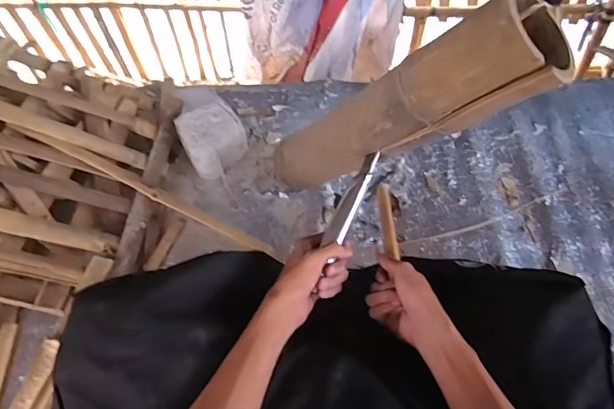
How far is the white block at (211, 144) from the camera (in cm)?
90.4
